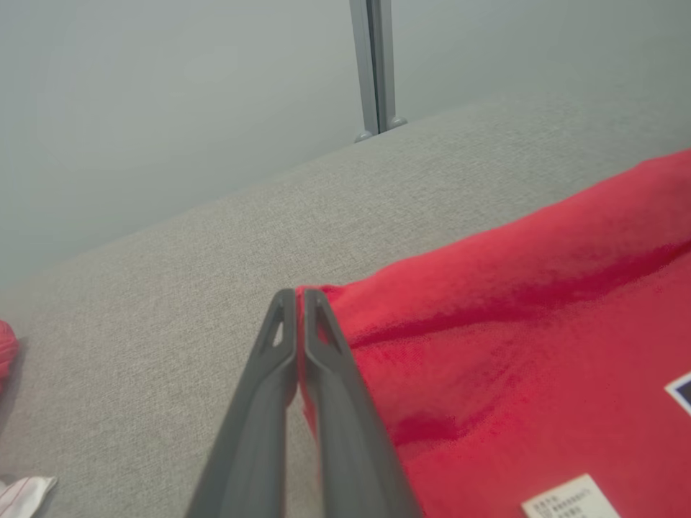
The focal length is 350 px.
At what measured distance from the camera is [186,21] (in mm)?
456

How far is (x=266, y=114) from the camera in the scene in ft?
1.88

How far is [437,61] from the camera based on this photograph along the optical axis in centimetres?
66.1

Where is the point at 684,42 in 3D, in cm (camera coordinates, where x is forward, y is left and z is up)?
(43.4, -39.3, 25.2)

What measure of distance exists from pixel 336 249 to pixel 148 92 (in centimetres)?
43.2

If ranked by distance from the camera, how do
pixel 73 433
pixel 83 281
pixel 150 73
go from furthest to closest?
1. pixel 150 73
2. pixel 83 281
3. pixel 73 433

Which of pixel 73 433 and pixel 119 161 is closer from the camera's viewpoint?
pixel 73 433

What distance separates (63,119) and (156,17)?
7.31 inches

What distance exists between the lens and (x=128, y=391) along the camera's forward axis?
0.580 feet

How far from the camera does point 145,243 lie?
30.4cm

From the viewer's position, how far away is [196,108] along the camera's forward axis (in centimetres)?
51.8

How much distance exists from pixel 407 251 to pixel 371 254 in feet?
0.07

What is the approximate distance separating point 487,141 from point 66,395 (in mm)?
350

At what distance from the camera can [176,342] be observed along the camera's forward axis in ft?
0.65

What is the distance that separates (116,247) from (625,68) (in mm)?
538

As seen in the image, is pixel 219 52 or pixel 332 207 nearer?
pixel 332 207

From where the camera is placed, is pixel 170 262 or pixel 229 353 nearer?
pixel 229 353

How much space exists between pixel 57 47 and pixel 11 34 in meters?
0.05

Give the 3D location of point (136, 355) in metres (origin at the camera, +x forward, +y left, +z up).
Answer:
(0.194, 0.123, -0.057)

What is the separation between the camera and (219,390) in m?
0.17

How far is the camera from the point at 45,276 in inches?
11.80

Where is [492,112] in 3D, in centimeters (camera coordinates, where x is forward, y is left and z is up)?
(35.6, -13.9, 13.9)

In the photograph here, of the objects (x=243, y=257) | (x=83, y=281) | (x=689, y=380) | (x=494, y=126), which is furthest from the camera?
(x=494, y=126)
